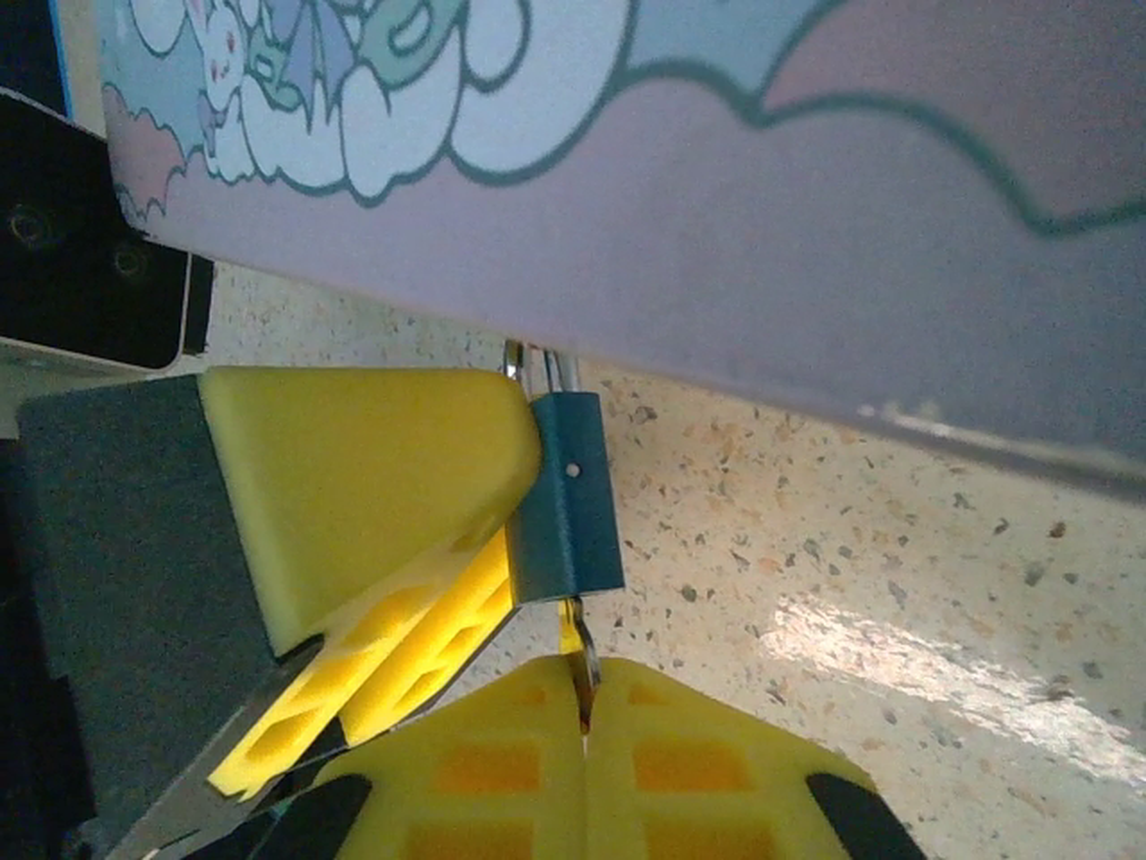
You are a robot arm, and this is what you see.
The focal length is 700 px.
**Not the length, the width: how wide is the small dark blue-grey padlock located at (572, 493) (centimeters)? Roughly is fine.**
1 cm

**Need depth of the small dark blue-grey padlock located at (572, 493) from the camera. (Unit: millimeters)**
88 mm

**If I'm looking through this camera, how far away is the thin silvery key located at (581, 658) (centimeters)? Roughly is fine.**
9 cm

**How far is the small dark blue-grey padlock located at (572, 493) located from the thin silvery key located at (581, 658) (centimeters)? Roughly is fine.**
2 cm

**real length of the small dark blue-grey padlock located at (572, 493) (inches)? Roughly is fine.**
1 in

